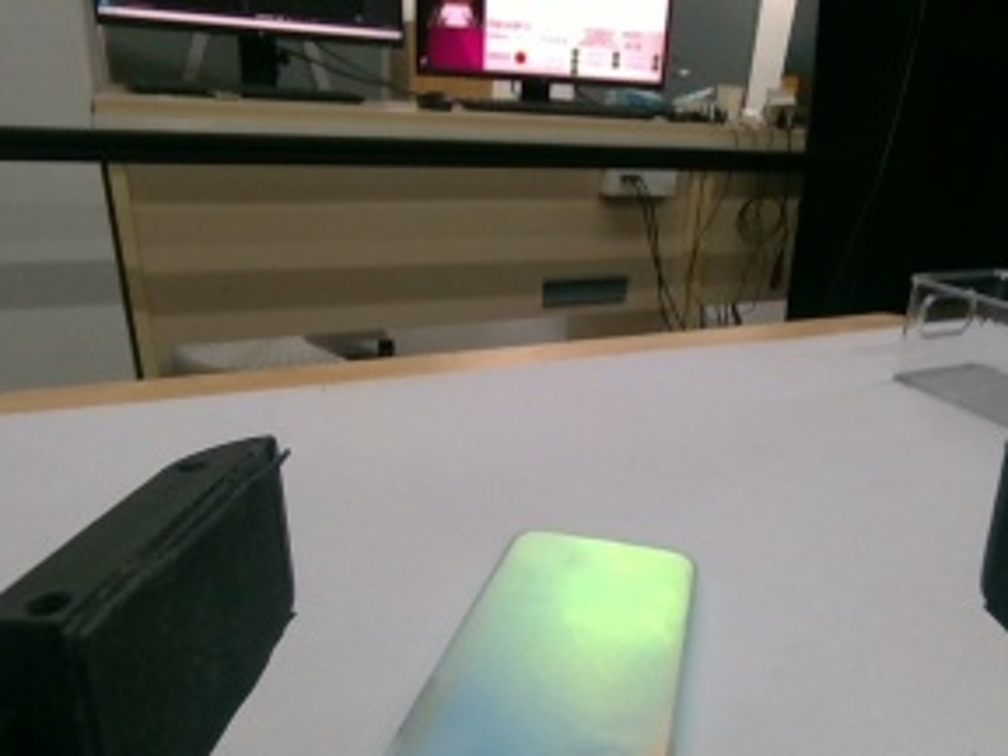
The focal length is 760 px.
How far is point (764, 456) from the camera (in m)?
0.405
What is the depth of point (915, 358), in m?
0.530
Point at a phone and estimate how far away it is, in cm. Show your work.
Location: (558, 684)
Edge pixels: (427, 682), (677, 712)
Span in the image = √((677 - 427)² + (712 - 682)²) = 252 px
Physical span ≈ 7.7 cm
Depth = focal length · physical span / span in the image = 760 · 7.7 / 252 = 23.2 cm
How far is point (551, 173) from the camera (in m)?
1.575
